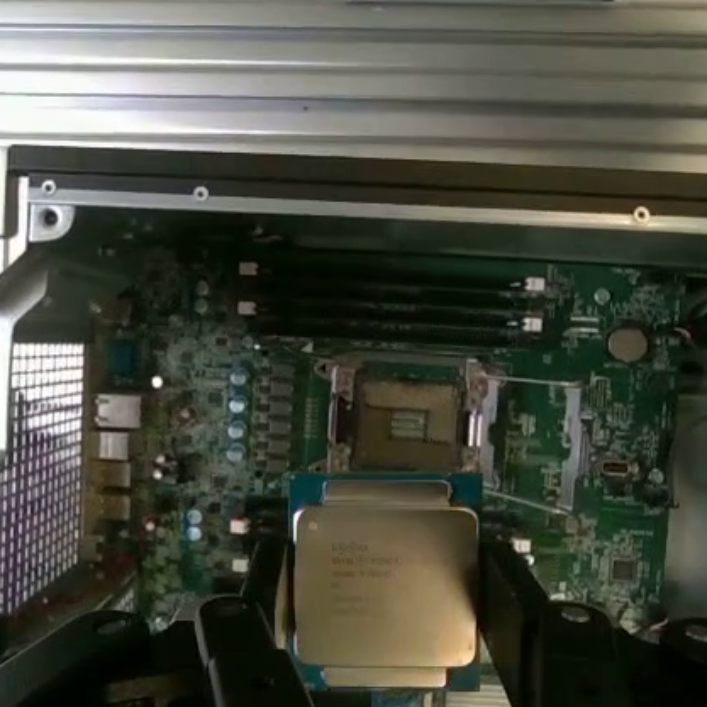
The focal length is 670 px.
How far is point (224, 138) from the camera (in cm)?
38.5
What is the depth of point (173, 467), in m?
0.37
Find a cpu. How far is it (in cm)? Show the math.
Location: (385, 594)
Edge pixels: (377, 687), (379, 476)
Apparent size = √((379 - 377)² + (687 - 476)²) = 211 px
Real size ≈ 4.2 cm
Distance = focal length · real size / apparent size = 670 · 4.2 / 211 = 13.3 cm
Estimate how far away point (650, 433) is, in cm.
35.7
